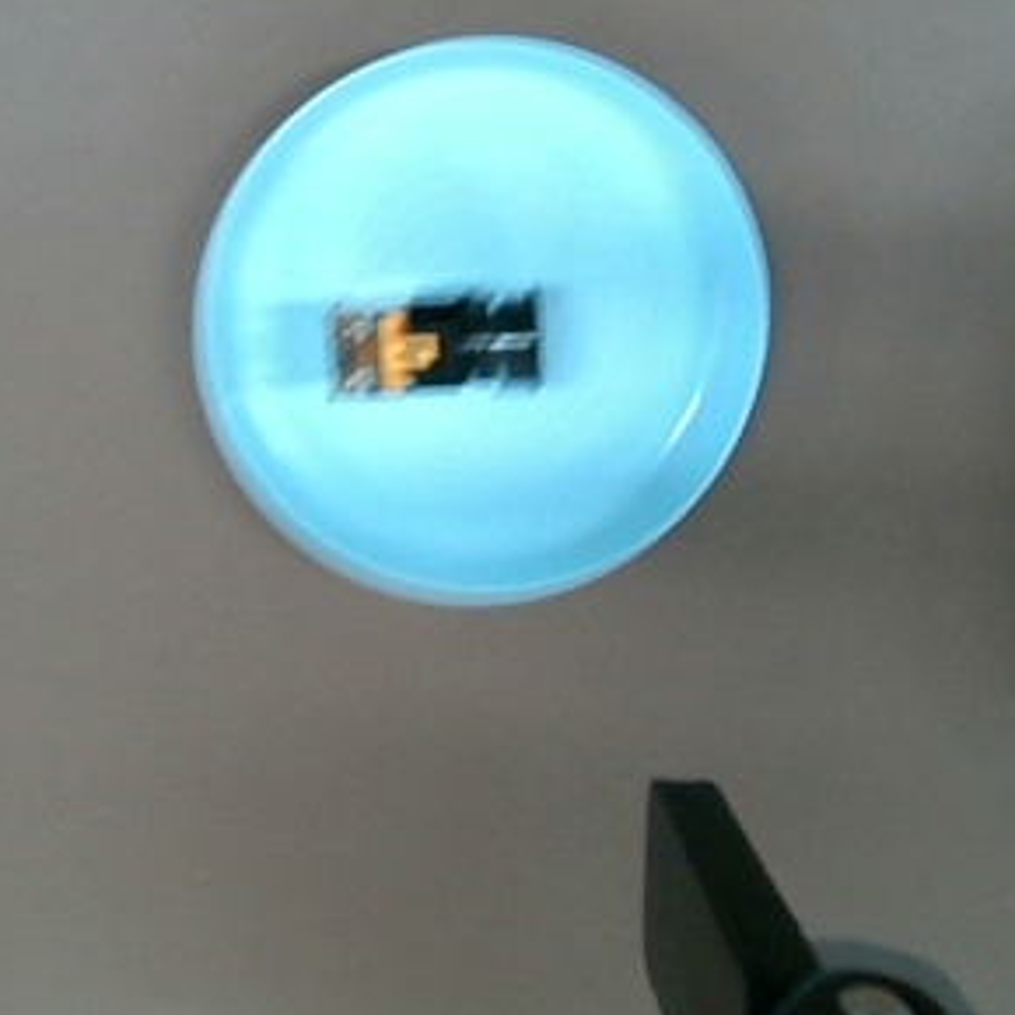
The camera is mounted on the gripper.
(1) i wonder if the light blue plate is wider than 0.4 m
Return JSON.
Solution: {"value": false}
